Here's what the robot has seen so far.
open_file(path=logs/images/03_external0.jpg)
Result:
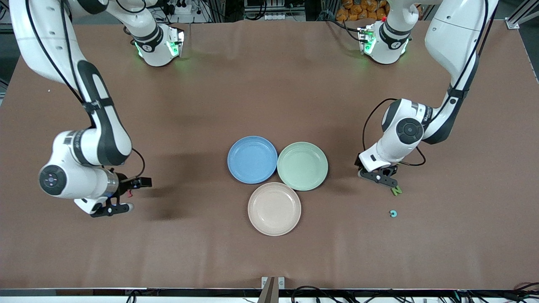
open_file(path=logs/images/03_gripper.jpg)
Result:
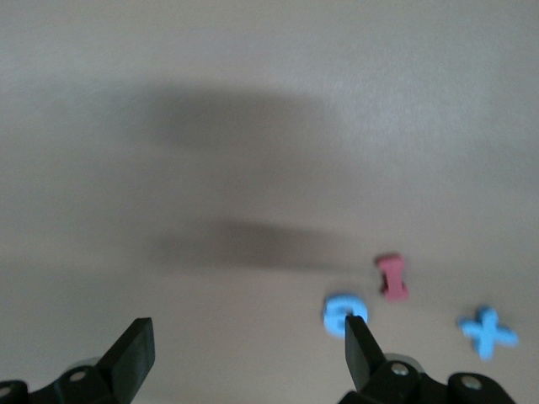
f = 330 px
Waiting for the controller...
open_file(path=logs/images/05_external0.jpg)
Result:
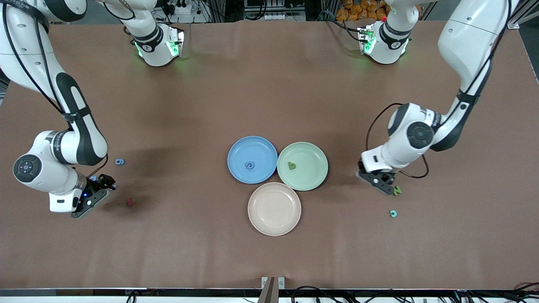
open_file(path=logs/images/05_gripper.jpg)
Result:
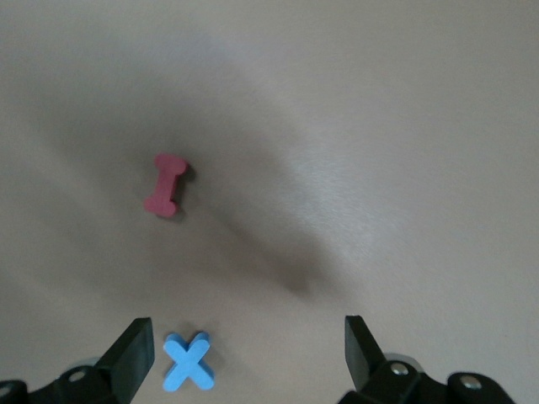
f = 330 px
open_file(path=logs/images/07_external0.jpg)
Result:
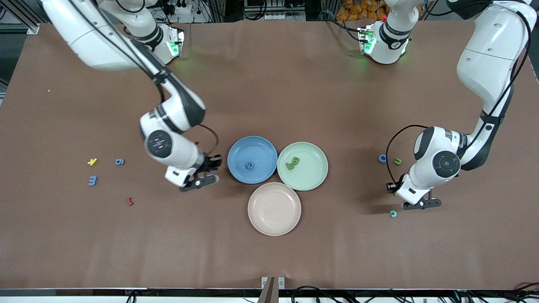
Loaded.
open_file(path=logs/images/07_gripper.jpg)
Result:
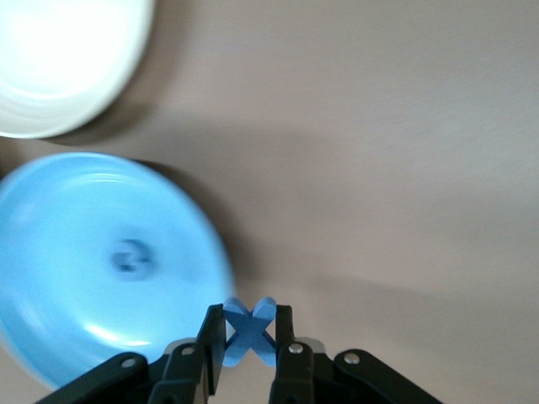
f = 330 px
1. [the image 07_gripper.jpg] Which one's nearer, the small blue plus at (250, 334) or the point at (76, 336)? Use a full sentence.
Out of the small blue plus at (250, 334) and the point at (76, 336), closest to the camera is the small blue plus at (250, 334).
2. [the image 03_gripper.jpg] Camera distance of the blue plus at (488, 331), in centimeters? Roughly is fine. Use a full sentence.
From where the picture was taken, the blue plus at (488, 331) is about 23 cm away.
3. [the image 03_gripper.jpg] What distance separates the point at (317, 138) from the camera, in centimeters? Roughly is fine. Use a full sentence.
The point at (317, 138) appears at a camera distance of 21 cm.
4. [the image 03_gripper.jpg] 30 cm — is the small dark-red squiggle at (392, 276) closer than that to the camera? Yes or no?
Yes
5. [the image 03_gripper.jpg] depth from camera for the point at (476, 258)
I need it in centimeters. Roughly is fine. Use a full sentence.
The depth at the point at (476, 258) is 23 cm.
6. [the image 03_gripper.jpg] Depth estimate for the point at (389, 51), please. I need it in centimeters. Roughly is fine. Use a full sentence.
Relative to the camera, the point at (389, 51) sits at a depth of 19 cm.
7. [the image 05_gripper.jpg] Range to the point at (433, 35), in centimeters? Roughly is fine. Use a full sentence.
In camera coordinates, the point at (433, 35) has a depth of 18 cm.
